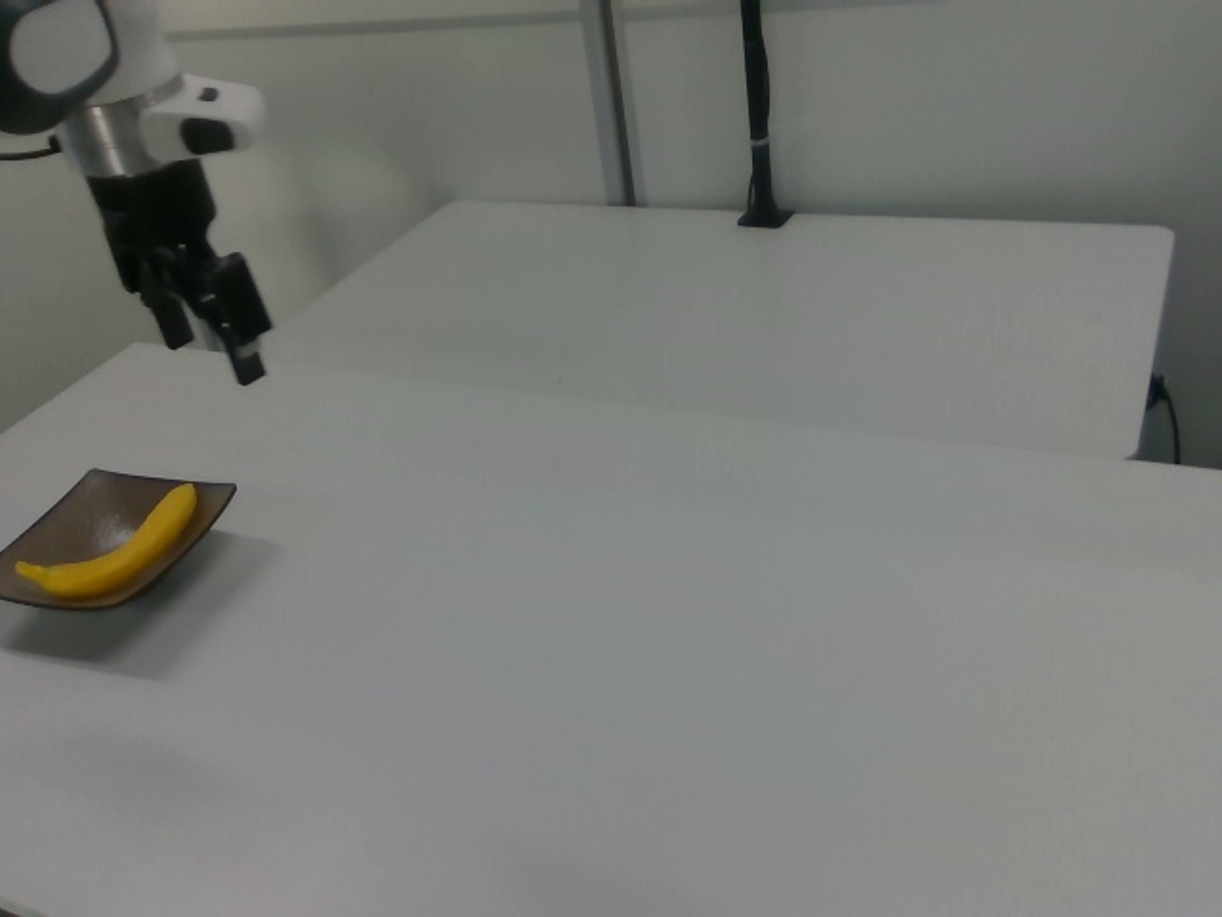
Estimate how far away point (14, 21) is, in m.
0.62
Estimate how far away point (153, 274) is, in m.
0.83
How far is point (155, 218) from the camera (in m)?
0.78
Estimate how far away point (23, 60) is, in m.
0.63
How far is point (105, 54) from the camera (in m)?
0.68
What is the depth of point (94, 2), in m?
0.67
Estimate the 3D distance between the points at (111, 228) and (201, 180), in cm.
6.8
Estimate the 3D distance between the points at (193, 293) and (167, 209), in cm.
6.5
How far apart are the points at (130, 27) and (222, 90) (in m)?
0.07
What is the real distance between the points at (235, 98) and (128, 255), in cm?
17.4
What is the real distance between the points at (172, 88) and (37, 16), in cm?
12.0
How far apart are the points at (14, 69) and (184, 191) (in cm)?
16.1
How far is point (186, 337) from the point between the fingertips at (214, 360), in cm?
4.3
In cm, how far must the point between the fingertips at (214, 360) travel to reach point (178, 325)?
4.6
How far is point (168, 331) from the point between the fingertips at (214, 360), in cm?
4.6
